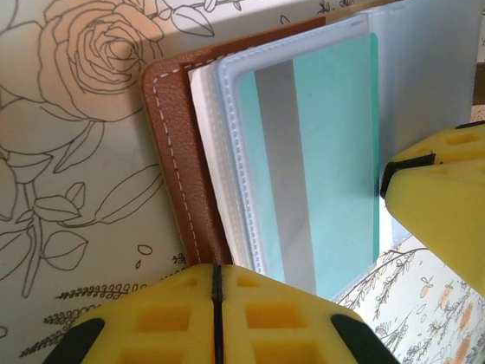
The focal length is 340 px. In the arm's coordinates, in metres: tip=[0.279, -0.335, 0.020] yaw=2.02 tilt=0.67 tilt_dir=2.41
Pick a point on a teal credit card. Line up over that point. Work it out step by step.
Teal credit card: at (329, 165)
Where the gripper would land: (207, 272)
Gap right in the picture ≈ 0.037 m
Gap up in the picture ≈ 0.029 m
Picture right, in the arm's axes = (cos(yaw), sin(yaw)) = (cos(2.02), sin(2.02)) = (-0.434, 0.901)
Picture up, in the arm's axes = (-sin(yaw), cos(yaw)) = (-0.901, -0.434)
Move = gap right × picture right + gap up × picture up = 0.037 × (-0.434, 0.901) + 0.029 × (-0.901, -0.434) = (-0.042, 0.021) m
Target = tip + move = (0.279, -0.335) + (-0.042, 0.021) = (0.237, -0.314) m
Length of the move = √((-0.042)² + 0.021²) = 0.047 m
Lined up to begin with (within 0.02 m)? 0.047 ≥ 0.02, so no
